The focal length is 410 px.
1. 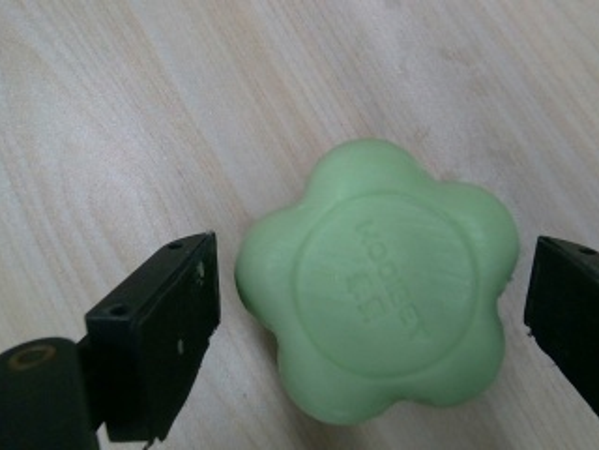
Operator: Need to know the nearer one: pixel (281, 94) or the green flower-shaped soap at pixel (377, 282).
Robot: The green flower-shaped soap at pixel (377, 282)
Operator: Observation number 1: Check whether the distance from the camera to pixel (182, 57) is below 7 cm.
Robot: Nope
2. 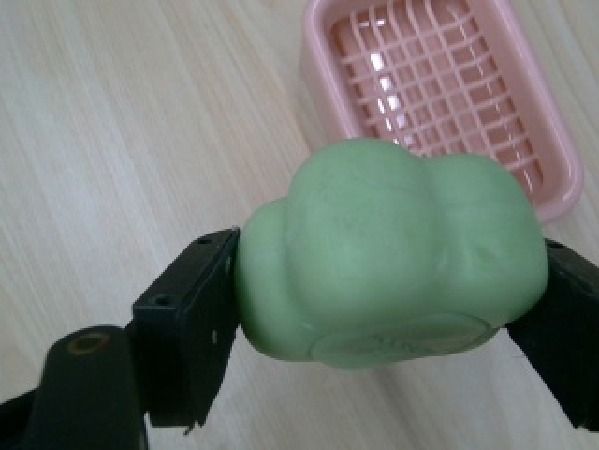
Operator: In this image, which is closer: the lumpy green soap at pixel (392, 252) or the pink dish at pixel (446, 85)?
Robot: The lumpy green soap
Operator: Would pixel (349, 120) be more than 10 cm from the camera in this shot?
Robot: Yep
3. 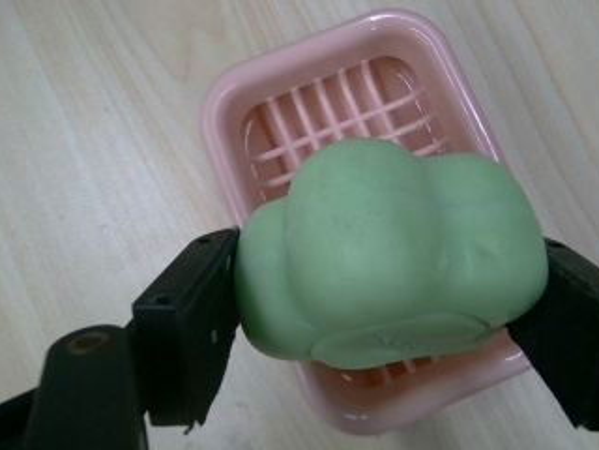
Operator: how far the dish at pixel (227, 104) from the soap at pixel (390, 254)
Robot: 8.7 cm
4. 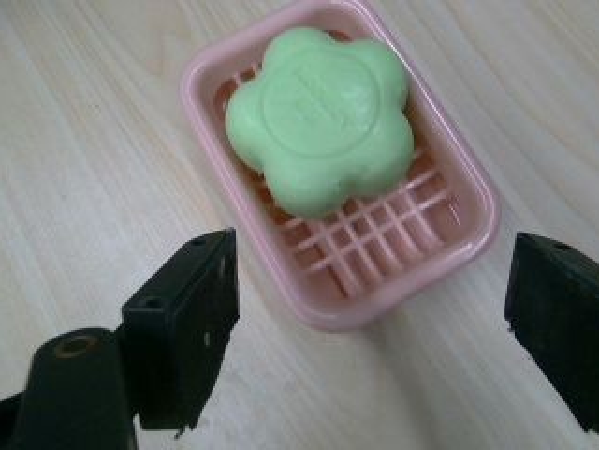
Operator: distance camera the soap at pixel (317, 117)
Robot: 13.0 cm
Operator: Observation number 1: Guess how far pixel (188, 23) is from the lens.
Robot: 12.5 cm
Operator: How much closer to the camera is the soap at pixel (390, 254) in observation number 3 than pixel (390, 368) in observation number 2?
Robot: 11.2 cm
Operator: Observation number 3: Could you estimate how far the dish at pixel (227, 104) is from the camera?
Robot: 13.0 cm
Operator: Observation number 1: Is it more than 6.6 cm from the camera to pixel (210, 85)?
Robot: Yep
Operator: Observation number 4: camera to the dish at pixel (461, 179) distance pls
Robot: 15.0 cm
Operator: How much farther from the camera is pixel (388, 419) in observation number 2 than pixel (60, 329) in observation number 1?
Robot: 5.0 cm
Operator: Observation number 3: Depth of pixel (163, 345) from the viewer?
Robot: 6.7 cm
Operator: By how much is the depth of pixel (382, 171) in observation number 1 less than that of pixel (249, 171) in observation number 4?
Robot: 6.8 cm
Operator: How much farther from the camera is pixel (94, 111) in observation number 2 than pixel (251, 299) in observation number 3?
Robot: 11.5 cm
